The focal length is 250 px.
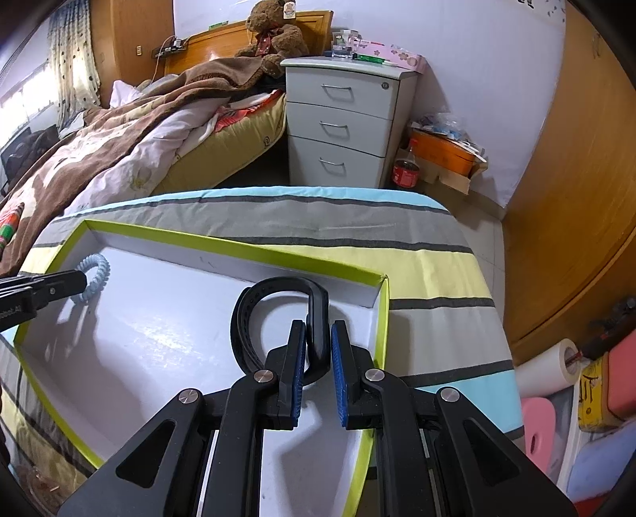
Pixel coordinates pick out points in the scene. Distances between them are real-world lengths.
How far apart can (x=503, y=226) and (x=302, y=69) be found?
1160mm

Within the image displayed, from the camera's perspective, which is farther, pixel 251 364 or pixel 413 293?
pixel 413 293

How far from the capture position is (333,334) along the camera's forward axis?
0.355 ft

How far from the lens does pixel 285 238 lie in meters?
0.19

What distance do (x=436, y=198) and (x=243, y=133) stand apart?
2.680 feet

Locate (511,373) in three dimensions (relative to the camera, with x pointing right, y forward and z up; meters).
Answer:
(0.136, 0.118, -0.074)

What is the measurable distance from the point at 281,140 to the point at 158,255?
891mm

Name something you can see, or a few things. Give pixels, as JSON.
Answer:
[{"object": "black band", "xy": [278, 314]}, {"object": "coil bracelet", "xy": [99, 276]}]

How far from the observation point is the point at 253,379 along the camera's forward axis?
0.07m

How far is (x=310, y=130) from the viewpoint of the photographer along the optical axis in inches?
31.01

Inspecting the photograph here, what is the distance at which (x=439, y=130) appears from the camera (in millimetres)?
829

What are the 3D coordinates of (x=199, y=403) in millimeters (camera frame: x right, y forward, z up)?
(-35, 59, -41)

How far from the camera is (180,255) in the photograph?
0.16 metres

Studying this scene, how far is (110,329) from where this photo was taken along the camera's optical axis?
127mm

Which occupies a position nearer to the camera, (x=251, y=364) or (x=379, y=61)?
(x=251, y=364)

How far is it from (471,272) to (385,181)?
792mm

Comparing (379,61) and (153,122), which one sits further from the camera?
(379,61)

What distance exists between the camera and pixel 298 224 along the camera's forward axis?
195mm
